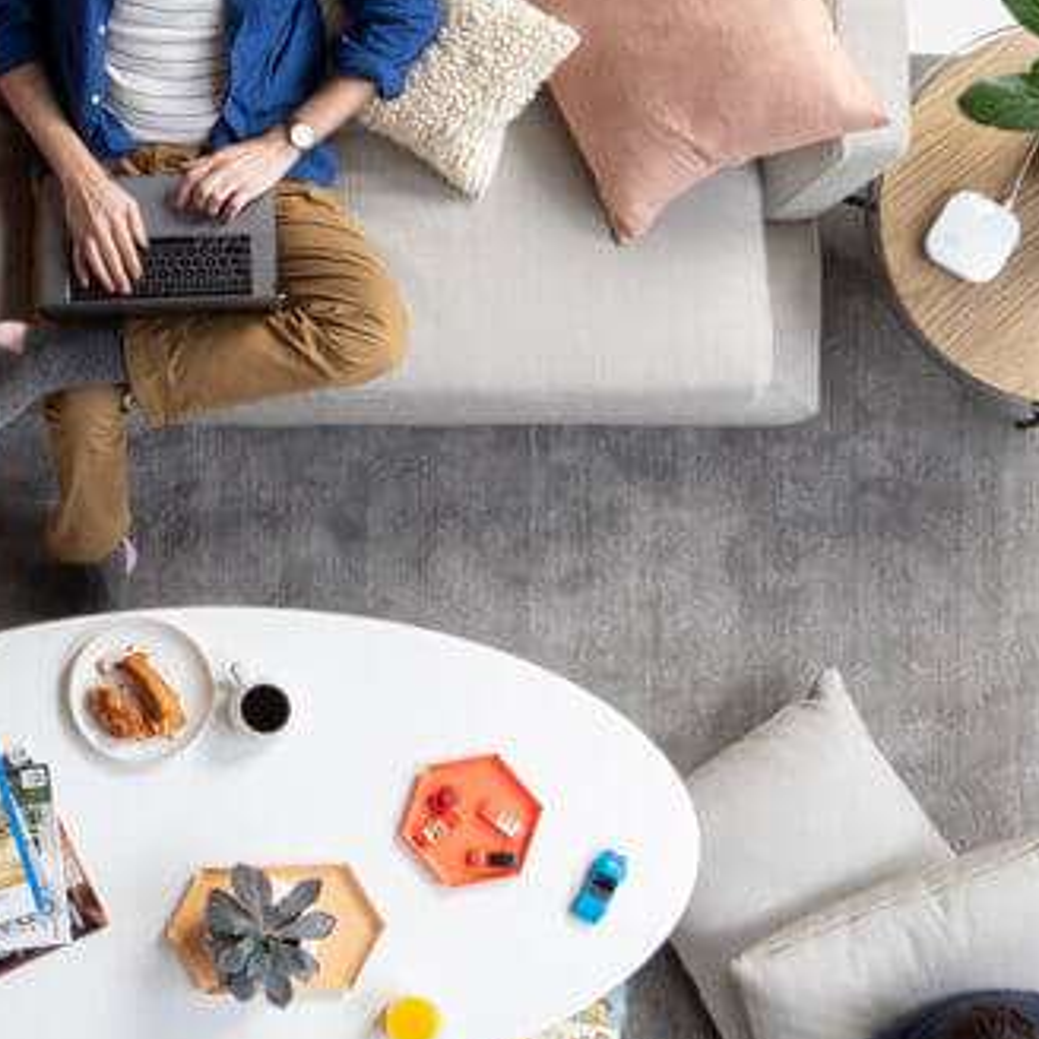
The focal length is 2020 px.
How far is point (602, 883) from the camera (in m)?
2.531
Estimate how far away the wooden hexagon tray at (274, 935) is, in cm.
249.2
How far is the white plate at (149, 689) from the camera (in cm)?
250.2
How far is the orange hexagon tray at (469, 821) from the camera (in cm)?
251.8
